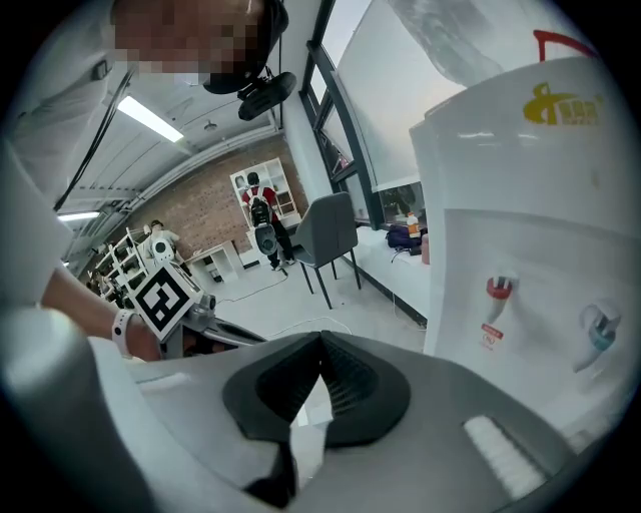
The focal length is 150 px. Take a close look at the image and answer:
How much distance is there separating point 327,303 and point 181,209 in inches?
147.11

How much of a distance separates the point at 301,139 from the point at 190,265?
3179mm

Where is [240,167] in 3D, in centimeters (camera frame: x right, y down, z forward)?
(-163.8, -187.9, 269.1)

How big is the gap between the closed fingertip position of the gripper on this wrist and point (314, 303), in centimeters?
126.7

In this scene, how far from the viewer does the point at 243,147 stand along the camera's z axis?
8.468 ft

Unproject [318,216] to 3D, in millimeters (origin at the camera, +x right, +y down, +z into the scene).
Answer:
(-3, -229, 831)

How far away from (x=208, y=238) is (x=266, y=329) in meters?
2.886

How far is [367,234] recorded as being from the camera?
1.384m

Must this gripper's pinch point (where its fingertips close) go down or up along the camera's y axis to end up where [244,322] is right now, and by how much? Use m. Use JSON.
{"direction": "down", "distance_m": 0.582}

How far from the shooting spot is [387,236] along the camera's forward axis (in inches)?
41.51

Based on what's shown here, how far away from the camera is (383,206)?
1.352 metres

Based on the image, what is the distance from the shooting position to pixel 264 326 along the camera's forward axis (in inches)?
47.87

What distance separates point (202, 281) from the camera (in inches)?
108.02

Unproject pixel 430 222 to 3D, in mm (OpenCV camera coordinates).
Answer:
(132, -42, 156)

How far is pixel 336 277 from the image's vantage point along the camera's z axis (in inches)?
62.23

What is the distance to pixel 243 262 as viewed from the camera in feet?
10.525

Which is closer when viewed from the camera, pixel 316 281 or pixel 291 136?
pixel 316 281

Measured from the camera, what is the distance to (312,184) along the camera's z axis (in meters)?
2.188

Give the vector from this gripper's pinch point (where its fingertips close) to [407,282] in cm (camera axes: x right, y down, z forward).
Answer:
(49.7, 8.2, 66.9)

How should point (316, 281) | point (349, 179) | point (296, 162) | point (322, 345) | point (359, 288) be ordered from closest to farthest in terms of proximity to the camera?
point (322, 345)
point (359, 288)
point (316, 281)
point (349, 179)
point (296, 162)

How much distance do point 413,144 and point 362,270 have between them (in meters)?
1.359

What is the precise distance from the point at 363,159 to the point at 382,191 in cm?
34.2

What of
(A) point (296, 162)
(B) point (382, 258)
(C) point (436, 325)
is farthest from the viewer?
(A) point (296, 162)

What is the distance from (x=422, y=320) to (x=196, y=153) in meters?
4.269

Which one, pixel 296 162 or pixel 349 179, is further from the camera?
pixel 296 162

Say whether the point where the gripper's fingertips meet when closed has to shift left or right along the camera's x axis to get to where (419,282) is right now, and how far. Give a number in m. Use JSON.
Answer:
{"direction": "right", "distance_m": 0.503}

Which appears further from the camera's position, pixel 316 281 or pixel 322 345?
pixel 316 281
